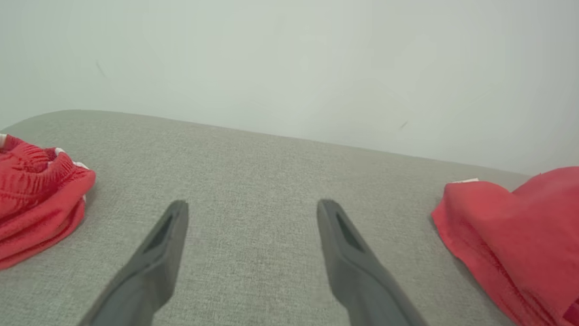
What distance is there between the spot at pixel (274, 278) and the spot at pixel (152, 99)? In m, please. approximately 0.512 m
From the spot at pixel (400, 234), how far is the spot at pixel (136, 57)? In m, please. approximately 0.543 m
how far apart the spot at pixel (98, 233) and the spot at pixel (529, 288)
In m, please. approximately 0.315 m
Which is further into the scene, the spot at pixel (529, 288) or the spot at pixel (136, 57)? the spot at pixel (136, 57)
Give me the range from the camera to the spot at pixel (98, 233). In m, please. approximately 0.225 m
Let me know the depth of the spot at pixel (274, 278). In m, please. approximately 0.221 m
